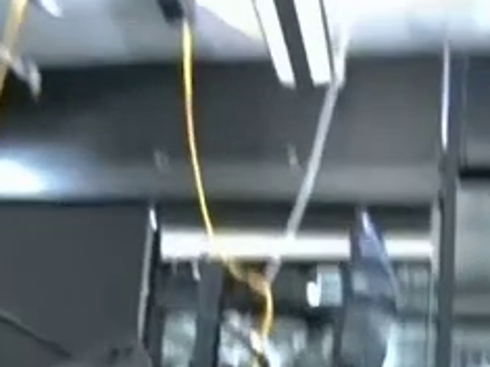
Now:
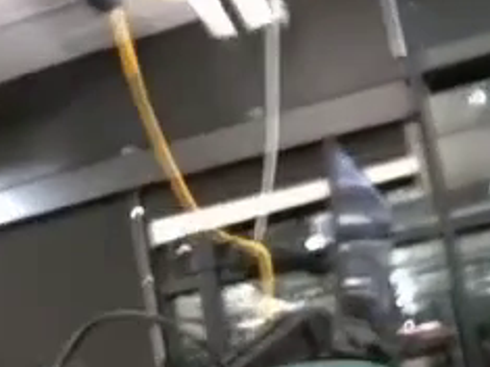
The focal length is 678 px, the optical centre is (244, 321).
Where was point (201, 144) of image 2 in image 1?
[233, 176]
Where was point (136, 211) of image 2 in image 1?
[152, 222]
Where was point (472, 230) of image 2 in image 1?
[467, 322]
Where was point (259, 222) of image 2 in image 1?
[271, 265]
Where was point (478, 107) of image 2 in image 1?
out of view
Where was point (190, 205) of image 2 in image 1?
[208, 230]
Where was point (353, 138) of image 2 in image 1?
[381, 210]
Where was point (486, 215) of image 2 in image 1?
[484, 314]
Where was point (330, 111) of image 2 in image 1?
[365, 178]
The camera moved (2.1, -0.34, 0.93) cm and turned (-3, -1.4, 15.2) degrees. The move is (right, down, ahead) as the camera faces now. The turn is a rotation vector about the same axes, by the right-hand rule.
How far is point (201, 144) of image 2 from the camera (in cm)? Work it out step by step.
In image 1: (233, 176)
Lens distortion: small
With the camera's turn undone = (233, 176) rotated by (3, 1.4, -15.2) degrees = (207, 145)
Shift in x = 207 - 201 = 6 px, too small to triangulate
Estimated depth ≈ 360.6 cm
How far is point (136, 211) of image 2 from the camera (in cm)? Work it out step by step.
In image 1: (152, 222)
Lens distortion: small
With the camera's turn undone = (152, 222) rotated by (3, 1.4, -15.2) degrees = (140, 212)
Shift in x = 140 - 136 = 4 px, too small to triangulate
Estimated depth ≈ 356.1 cm
